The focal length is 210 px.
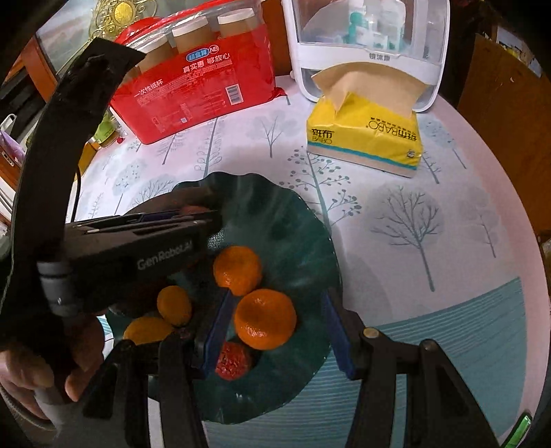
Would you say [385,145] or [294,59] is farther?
[294,59]

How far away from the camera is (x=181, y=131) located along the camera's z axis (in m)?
0.33

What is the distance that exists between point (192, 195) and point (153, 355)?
0.17 metres

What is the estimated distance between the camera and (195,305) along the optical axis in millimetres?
177

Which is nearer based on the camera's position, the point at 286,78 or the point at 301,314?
the point at 301,314

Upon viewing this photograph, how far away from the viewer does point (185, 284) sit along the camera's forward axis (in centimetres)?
18.8

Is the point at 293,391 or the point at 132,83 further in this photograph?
the point at 132,83

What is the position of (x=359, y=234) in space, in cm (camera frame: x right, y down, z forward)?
(7.9, -0.2, 19.1)

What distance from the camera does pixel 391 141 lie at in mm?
180

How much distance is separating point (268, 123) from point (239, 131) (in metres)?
0.04

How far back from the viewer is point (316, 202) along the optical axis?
214 mm

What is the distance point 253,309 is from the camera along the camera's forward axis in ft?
0.45

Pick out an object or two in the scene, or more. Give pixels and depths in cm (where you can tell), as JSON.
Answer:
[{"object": "yellow tissue pack", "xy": [368, 134], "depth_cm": 18.7}, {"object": "white storage box", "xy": [364, 41]}, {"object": "red date", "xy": [234, 360], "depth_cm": 13.2}, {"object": "dark green wavy plate", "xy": [285, 220], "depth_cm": 18.9}, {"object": "tangerine", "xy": [265, 318], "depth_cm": 13.3}]

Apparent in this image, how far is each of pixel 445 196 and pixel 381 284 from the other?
0.489 feet

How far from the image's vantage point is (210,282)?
0.18 m

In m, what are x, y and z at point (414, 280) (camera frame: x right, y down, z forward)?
(0.129, 0.040, 0.162)

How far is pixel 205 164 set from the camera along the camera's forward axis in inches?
10.61

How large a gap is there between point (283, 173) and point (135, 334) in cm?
22.2
